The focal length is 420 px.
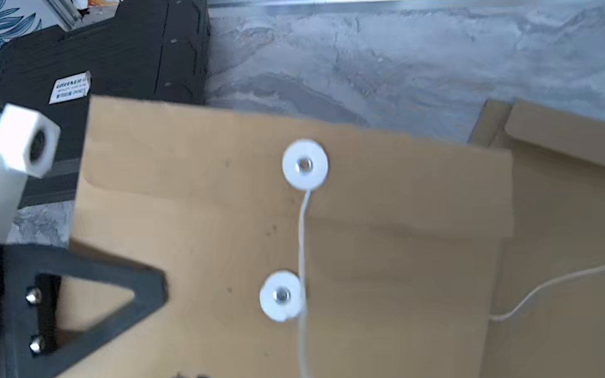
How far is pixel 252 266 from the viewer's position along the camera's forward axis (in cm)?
21.7

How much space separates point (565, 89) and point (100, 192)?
43.7 cm

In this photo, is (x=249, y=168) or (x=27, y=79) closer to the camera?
(x=249, y=168)

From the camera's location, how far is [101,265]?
196 mm

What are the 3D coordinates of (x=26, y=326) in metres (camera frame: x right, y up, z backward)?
(-0.129, -0.061, -0.175)

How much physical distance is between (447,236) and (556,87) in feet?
0.999

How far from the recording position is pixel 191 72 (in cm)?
49.6

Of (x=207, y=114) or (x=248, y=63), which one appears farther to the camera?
(x=248, y=63)

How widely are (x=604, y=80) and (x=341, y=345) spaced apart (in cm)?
38.2

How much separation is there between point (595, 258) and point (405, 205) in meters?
0.234

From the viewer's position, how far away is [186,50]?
19.63 inches

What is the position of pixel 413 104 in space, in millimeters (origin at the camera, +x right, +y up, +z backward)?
(110, 85, -484)

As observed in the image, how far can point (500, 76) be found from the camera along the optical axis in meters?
0.481

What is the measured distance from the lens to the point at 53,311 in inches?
7.54

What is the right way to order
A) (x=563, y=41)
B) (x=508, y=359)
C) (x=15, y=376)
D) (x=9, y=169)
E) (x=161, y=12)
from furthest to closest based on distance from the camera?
(x=161, y=12), (x=563, y=41), (x=508, y=359), (x=9, y=169), (x=15, y=376)

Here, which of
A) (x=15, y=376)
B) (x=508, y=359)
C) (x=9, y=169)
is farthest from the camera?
(x=508, y=359)

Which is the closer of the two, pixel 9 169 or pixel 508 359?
pixel 9 169

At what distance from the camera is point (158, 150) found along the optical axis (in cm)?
21.2

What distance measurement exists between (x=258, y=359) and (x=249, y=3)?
535 millimetres

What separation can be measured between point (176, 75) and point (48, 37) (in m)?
0.270

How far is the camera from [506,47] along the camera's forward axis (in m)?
0.495

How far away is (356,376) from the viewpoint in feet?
0.720

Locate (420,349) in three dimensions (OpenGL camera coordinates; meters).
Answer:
(0.052, -0.071, -0.225)
